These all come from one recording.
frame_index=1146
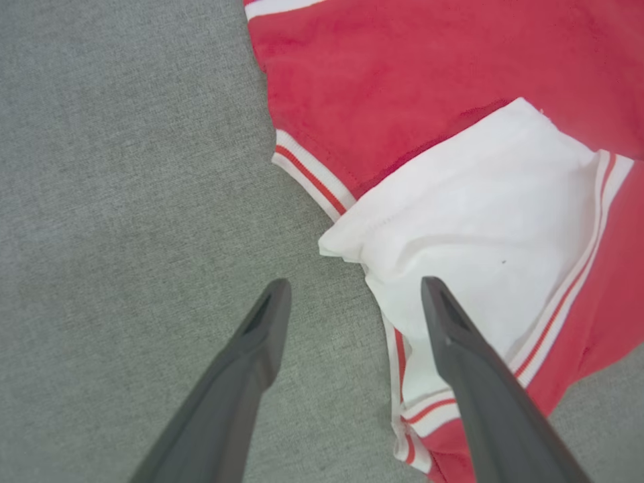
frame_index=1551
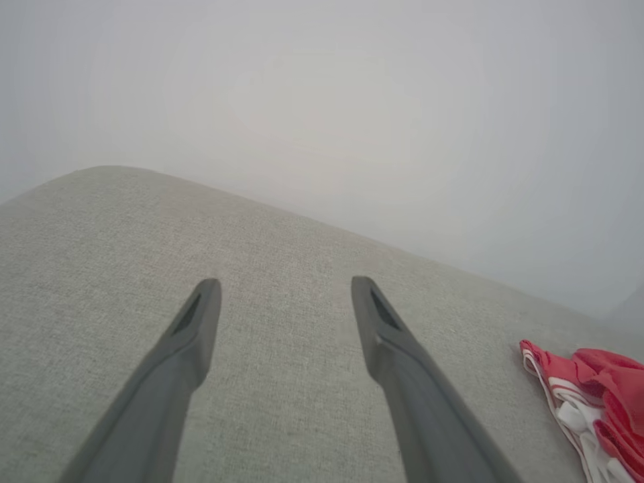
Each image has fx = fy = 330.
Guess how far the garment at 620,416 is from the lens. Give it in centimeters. About 24.1 centimeters.
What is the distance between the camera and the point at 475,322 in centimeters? 32.6 centimeters.
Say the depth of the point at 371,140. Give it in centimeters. The point at 371,140 sits about 54.9 centimeters away.
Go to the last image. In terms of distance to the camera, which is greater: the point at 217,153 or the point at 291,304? The farther one is the point at 217,153.
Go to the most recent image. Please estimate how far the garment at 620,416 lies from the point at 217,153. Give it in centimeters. That's roughly 57.4 centimeters.
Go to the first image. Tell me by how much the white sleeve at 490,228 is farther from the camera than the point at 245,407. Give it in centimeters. The white sleeve at 490,228 sits 9.2 centimeters further back.
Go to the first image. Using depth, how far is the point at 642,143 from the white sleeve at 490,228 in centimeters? Best guess: 11.9 centimeters.
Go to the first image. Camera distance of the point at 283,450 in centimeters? Approximately 18.3 centimeters.
